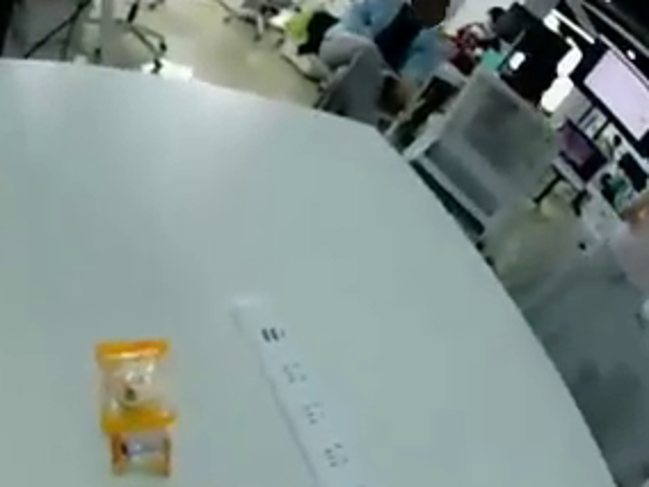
The distance between the camera and the surface at <261, 85> comes out to 3.2 m.
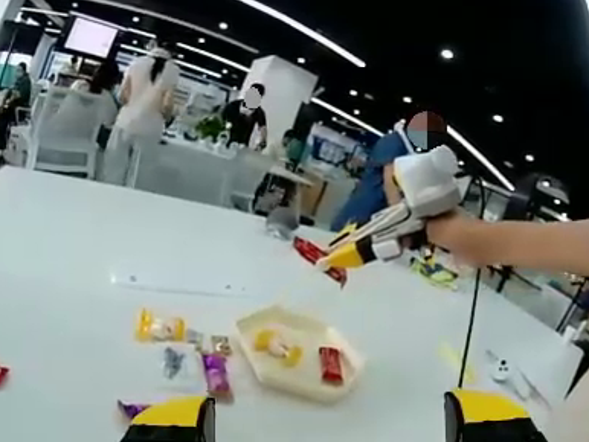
The distance between the camera and the surface at <460, 238> comes out to 0.3 m.
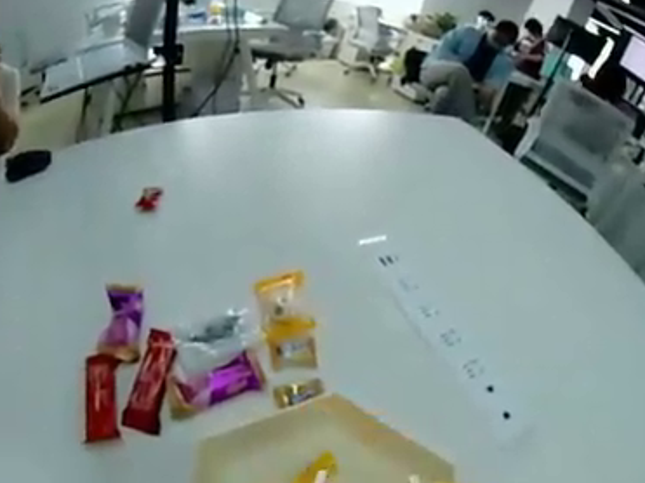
The distance between the camera and the surface at <329, 94> comes out to 3.3 m.
